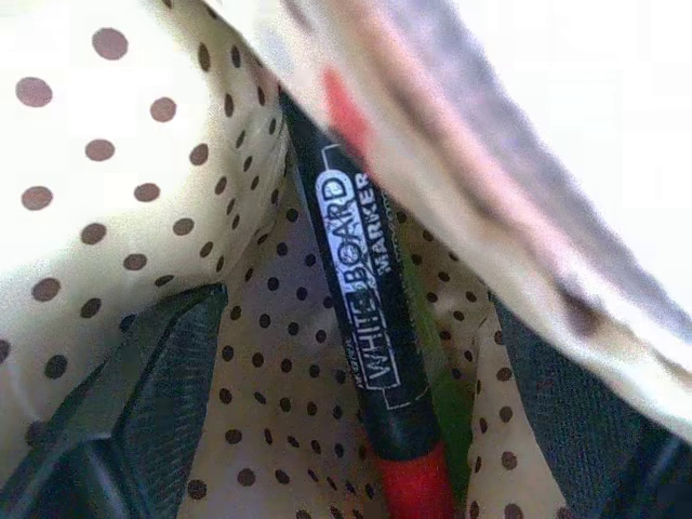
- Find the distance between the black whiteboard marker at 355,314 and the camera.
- 104 millimetres
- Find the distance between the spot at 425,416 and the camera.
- 112 millimetres
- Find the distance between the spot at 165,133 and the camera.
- 73 millimetres
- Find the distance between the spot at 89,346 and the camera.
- 78 millimetres
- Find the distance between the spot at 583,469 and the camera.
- 65 millimetres
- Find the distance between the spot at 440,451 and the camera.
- 114 millimetres
